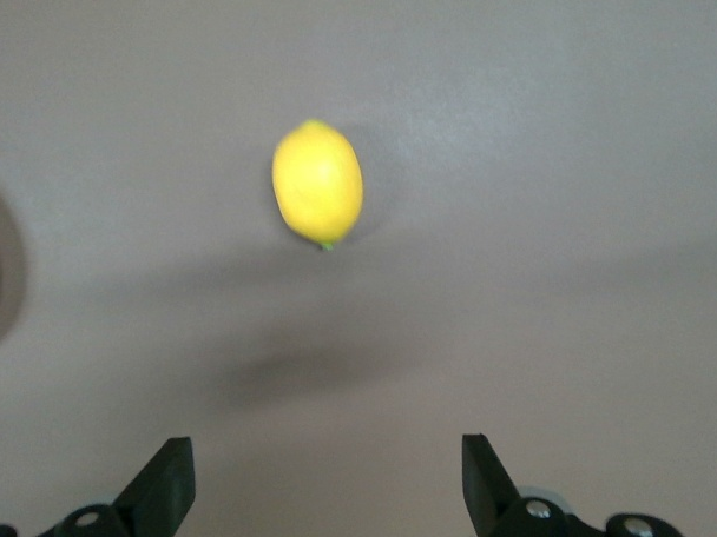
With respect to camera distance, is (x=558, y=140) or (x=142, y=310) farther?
(x=142, y=310)

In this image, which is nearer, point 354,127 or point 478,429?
point 354,127

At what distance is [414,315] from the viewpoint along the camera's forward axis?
376mm

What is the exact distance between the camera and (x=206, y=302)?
37.5cm

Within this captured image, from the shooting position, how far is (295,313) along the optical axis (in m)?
0.38

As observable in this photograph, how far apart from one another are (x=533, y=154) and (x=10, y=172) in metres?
0.41

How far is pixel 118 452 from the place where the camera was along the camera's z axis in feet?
1.30

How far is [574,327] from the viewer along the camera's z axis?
0.38 metres

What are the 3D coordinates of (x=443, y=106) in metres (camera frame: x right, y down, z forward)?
(0.066, -0.124, 0.350)

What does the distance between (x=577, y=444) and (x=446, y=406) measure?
121mm

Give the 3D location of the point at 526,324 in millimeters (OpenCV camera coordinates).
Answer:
(139, 46, 376)

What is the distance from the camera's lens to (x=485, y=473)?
0.12m

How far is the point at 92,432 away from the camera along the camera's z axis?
1.293ft

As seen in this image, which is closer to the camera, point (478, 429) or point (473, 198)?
point (473, 198)

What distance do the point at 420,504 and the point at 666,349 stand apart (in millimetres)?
250

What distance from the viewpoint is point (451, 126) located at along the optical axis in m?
0.35

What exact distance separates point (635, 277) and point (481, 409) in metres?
0.17

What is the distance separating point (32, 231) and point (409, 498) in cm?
39.1

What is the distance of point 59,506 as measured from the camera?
40.5 centimetres

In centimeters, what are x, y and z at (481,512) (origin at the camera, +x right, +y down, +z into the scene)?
(3.4, 6.8, 12.4)

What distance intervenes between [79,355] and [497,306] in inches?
13.90
